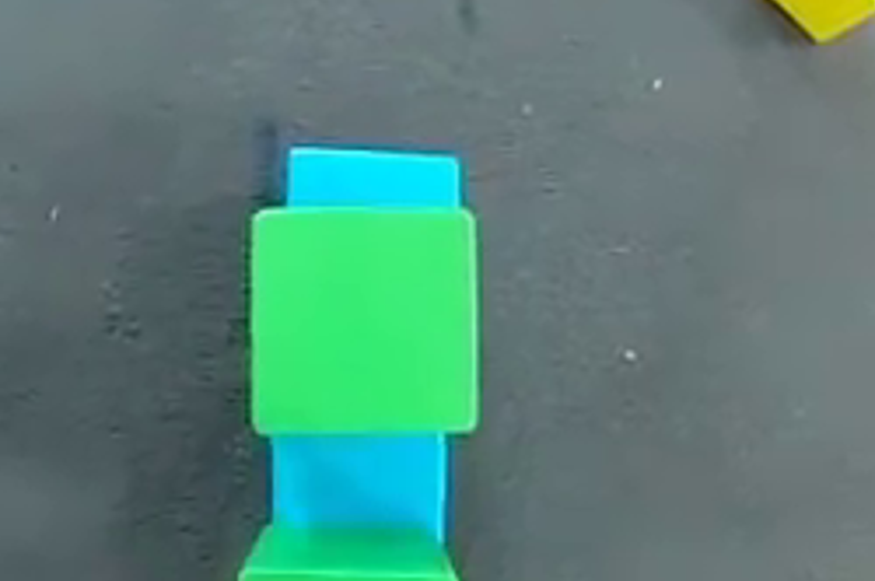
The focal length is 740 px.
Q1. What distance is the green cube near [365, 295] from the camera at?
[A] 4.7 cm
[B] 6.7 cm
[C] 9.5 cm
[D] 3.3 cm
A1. [C]

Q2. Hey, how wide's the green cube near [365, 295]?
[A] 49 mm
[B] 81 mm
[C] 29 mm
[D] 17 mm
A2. [C]

